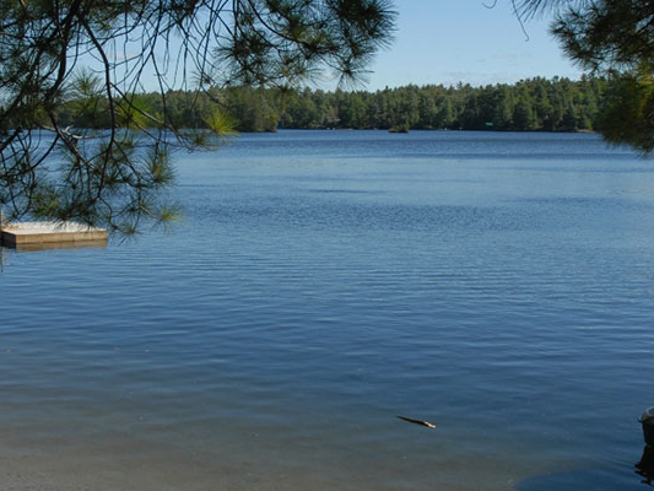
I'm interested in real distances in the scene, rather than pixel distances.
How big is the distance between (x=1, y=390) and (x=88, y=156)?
548 centimetres

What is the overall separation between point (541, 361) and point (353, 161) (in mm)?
56349

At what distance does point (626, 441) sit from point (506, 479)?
1.79m

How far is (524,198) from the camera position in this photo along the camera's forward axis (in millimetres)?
37861

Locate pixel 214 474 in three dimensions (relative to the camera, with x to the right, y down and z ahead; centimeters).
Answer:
(-96, 194, 847)

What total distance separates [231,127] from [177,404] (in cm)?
510

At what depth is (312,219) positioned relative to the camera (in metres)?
29.7

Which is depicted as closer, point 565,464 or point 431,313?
point 565,464

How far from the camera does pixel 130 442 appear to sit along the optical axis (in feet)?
30.2

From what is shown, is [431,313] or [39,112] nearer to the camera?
[39,112]

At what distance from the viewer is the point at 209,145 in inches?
241

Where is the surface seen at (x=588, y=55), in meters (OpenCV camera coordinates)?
(1.83, -1.33, 7.29)

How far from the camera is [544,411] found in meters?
10.7

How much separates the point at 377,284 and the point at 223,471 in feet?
32.8

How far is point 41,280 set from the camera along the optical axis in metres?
18.2

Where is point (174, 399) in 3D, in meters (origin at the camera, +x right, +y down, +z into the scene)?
(-1.62, 1.65, 10.64)

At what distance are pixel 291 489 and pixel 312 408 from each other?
235 centimetres

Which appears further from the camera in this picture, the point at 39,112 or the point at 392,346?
the point at 392,346

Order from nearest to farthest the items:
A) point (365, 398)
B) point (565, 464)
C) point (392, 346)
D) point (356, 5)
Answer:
1. point (356, 5)
2. point (565, 464)
3. point (365, 398)
4. point (392, 346)

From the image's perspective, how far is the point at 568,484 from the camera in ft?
28.6

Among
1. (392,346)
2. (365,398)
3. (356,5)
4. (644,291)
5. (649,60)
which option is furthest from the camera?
(644,291)

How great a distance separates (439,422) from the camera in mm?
10174

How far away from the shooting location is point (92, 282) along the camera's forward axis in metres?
18.0
